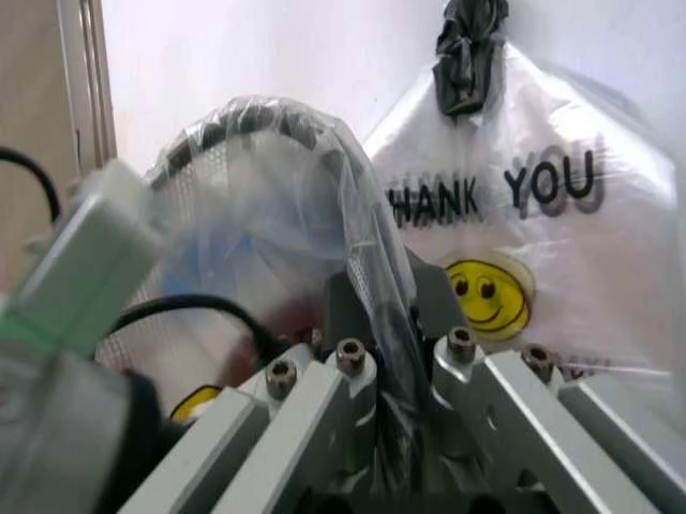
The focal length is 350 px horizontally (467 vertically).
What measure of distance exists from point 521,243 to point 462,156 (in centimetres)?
9.5

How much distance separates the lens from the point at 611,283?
0.289 meters

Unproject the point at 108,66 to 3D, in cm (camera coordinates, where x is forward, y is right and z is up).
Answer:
(77.9, -52.5, 32.7)

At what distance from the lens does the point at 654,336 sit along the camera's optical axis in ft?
0.889

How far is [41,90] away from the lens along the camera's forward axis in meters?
1.763

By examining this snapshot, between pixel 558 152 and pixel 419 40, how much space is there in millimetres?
196

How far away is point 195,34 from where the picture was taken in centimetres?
61.8

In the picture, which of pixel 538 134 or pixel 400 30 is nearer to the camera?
pixel 538 134

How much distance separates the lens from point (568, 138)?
306 mm

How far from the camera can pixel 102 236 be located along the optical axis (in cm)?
10.6

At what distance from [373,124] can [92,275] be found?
1.312ft

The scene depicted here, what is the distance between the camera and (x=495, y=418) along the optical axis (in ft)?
0.262

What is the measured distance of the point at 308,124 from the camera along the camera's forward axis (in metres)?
0.133

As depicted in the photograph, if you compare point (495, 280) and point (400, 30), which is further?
point (400, 30)

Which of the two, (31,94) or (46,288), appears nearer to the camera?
(46,288)

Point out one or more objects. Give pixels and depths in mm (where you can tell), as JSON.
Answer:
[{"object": "mesh", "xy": [215, 135]}, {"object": "bag", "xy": [321, 182], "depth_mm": 133}]

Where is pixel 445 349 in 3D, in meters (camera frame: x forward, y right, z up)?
(0.095, 0.029, -0.019)

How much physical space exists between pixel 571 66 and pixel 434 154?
0.146 m
